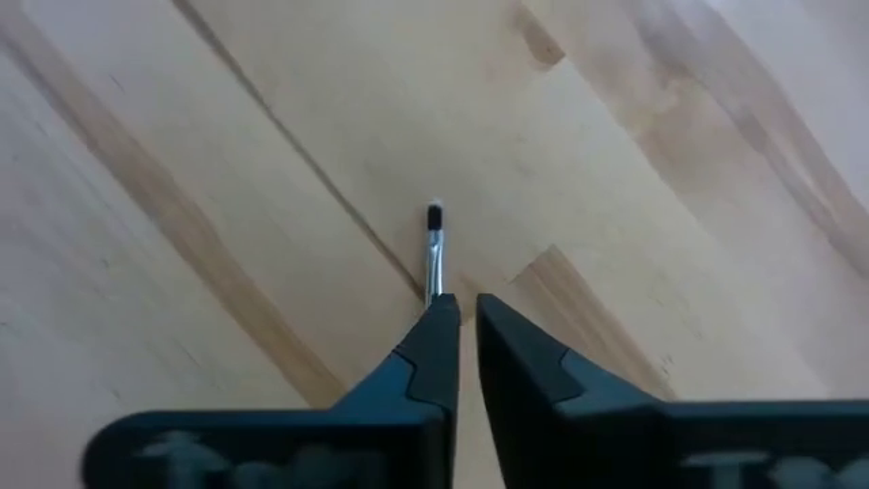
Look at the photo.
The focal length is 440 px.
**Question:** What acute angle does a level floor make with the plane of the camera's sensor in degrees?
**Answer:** 9

